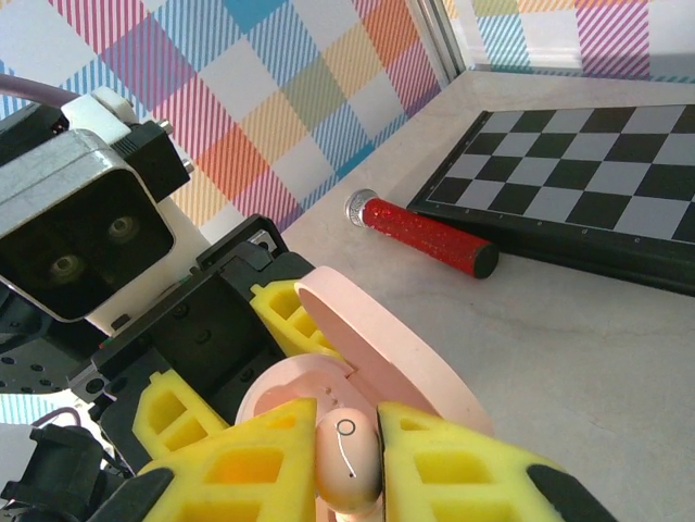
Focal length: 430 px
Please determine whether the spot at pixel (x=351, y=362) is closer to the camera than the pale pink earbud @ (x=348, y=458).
No.
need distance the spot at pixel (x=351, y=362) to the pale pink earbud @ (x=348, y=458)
Just about 35 mm.
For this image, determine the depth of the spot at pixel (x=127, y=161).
Maybe 123 mm.
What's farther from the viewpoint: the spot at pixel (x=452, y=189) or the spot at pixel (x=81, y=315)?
The spot at pixel (x=452, y=189) is deeper.
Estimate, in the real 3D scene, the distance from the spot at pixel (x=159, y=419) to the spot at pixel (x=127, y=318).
Around 48 mm, point to point.
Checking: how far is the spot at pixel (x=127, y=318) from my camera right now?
Roughly 159 mm from the viewpoint.
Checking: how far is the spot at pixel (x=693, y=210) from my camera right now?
Roughly 322 mm from the viewpoint.
